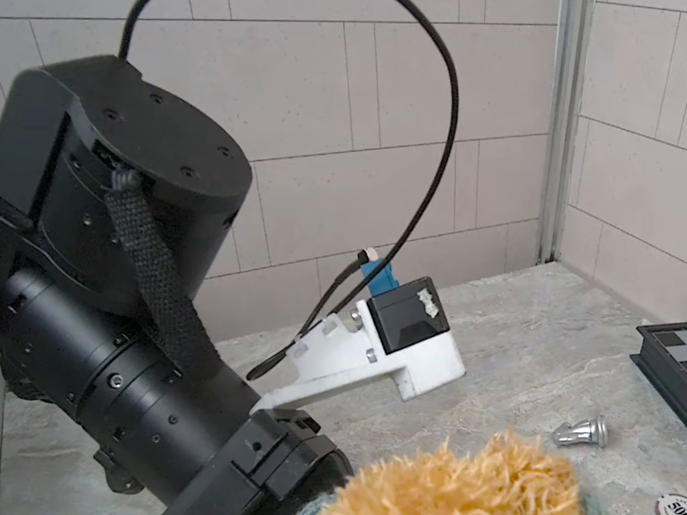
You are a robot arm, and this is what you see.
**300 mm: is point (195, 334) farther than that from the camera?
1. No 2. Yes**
1

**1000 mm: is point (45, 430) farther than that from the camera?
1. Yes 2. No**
2

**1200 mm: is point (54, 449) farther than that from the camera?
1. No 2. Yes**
1

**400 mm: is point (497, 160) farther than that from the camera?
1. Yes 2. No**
1

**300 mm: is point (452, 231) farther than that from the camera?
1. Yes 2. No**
1

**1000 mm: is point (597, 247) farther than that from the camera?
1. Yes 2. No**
2

